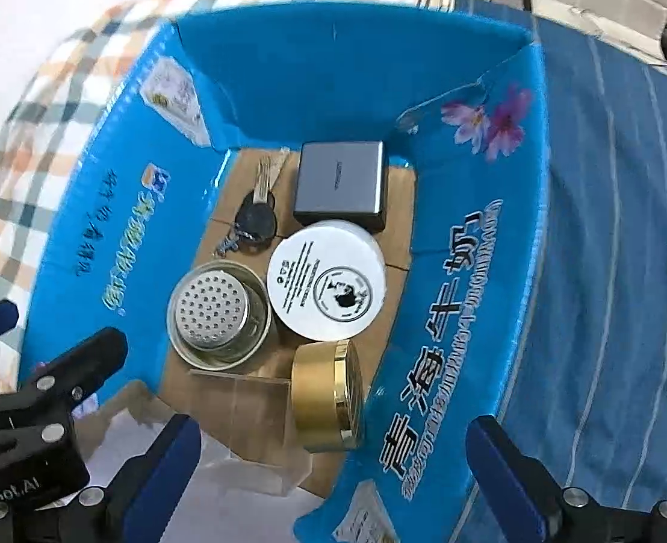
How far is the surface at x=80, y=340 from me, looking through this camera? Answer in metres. Its depth is about 0.204 metres.
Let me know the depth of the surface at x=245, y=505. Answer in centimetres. About 20.6 centimetres.
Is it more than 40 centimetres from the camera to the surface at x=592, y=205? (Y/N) N
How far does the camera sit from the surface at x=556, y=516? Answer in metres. Roughly 0.055 metres from the viewpoint.
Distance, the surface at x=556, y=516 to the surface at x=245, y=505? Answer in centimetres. Estimated: 21.3 centimetres.
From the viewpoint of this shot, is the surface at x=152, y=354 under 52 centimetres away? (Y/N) Y
